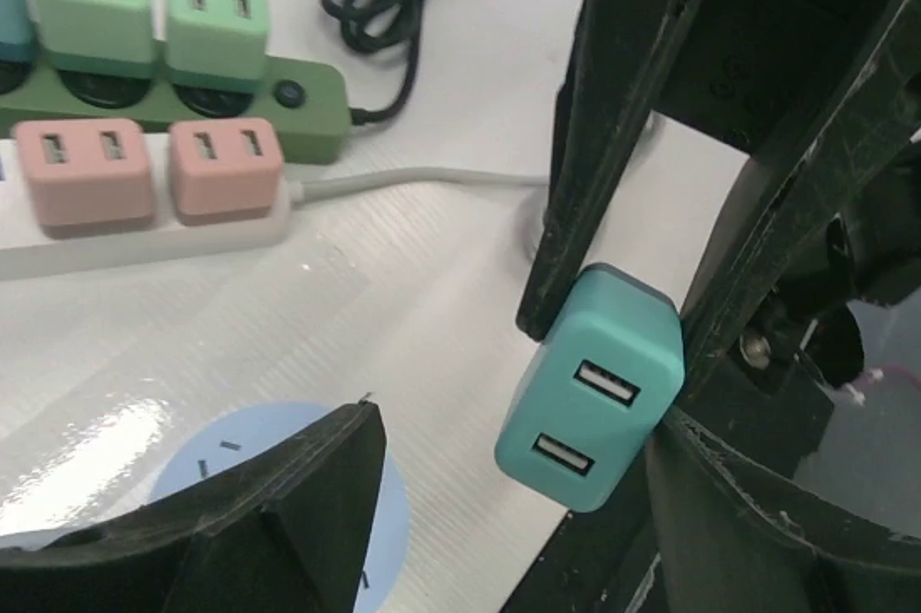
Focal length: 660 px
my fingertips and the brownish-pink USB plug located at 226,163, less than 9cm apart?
No.
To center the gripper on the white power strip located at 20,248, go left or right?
Left.
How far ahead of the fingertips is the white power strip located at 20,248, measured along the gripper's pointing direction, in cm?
Approximately 10.4cm.
